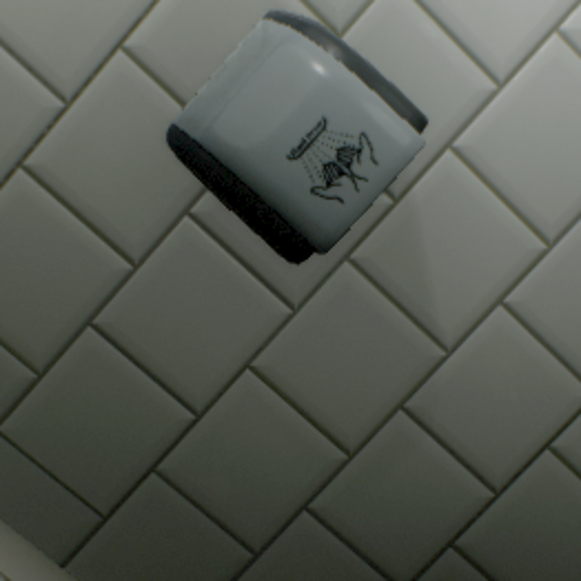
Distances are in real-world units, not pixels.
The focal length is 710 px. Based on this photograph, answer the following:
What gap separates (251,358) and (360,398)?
0.67 feet

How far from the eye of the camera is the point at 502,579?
129cm

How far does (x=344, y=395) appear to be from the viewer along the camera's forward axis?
1240mm

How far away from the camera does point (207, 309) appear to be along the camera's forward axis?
1211mm

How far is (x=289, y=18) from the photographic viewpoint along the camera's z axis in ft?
3.52

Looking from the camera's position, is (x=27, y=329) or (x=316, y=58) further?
(x=27, y=329)

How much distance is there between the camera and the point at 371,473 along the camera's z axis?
1.25 metres

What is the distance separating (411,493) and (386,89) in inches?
27.5

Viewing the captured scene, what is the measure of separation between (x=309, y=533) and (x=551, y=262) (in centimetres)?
64

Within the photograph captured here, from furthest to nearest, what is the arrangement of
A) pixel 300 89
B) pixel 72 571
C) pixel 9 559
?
pixel 72 571 → pixel 9 559 → pixel 300 89

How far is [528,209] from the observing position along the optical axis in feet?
4.05

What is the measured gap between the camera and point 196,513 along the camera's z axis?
48.8 inches

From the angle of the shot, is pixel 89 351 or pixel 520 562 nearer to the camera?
pixel 89 351

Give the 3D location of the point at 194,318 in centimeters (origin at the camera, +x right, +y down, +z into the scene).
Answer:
(-17, 5, 121)

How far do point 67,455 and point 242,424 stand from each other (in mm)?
312

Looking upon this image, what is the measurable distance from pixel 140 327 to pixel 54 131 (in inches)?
13.6

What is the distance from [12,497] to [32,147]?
1.98 feet

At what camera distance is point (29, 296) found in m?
1.19

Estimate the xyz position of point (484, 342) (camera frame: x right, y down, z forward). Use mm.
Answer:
(338, 96, 1249)

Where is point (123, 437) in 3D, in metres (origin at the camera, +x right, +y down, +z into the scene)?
(-0.29, 0.26, 1.22)

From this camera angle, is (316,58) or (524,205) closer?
(316,58)

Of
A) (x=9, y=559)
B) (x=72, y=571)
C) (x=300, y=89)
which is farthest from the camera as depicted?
(x=72, y=571)

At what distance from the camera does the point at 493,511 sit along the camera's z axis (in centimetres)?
128
